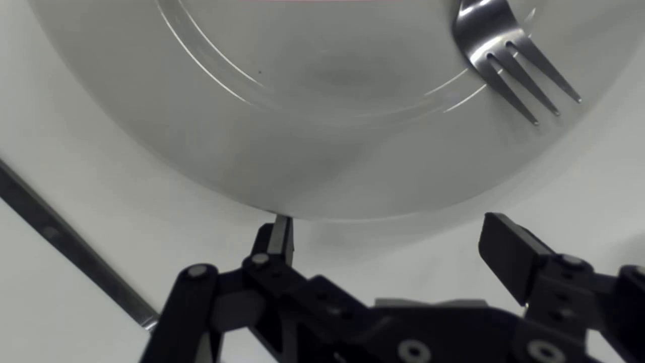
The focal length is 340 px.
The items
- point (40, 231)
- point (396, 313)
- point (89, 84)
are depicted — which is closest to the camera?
point (396, 313)

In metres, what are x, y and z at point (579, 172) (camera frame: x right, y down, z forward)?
(0.131, -0.004, 0.172)

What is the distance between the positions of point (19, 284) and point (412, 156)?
0.669ft

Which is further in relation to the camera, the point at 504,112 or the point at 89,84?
the point at 504,112

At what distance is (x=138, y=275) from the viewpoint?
0.174 metres

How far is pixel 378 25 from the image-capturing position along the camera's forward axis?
15.6 centimetres

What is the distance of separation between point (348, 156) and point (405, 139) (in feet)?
0.094

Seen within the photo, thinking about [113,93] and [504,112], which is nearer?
[113,93]

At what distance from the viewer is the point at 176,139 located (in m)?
0.155

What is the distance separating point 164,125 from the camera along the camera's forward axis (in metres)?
0.152

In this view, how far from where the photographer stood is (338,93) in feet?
0.526

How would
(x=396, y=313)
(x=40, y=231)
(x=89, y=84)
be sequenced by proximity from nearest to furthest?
1. (x=396, y=313)
2. (x=89, y=84)
3. (x=40, y=231)

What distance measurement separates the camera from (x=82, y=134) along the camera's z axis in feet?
0.525

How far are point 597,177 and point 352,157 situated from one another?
4.87 inches

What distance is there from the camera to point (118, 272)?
173mm

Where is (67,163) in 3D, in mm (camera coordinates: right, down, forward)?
(-117, -8, 162)

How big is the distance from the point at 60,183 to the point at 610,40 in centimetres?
26.3

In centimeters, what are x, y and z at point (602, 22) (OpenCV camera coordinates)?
(12.9, -7.2, 15.6)

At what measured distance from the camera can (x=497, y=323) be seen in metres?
0.082

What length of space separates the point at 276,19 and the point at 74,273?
0.157 metres

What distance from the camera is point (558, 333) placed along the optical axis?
0.241 ft

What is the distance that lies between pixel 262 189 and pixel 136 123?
0.201 feet

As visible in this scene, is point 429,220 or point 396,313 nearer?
point 396,313
